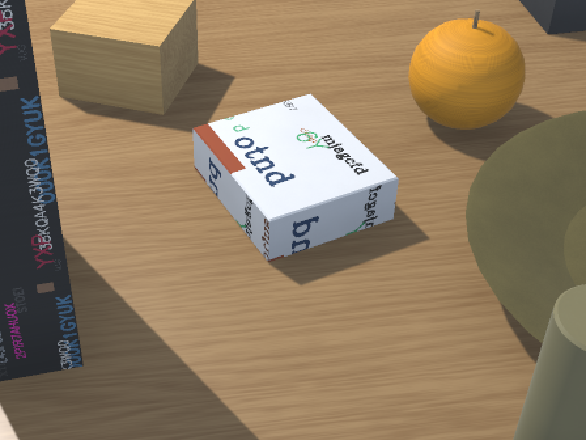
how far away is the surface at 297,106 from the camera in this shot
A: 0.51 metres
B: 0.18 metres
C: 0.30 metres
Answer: A
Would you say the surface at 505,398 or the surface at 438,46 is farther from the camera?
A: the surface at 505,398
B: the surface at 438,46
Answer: B
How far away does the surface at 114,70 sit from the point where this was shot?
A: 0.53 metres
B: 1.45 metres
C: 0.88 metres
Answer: A
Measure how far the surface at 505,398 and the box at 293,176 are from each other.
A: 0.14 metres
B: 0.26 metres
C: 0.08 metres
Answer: A
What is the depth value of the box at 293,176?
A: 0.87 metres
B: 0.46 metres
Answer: B
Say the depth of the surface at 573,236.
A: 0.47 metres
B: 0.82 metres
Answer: A
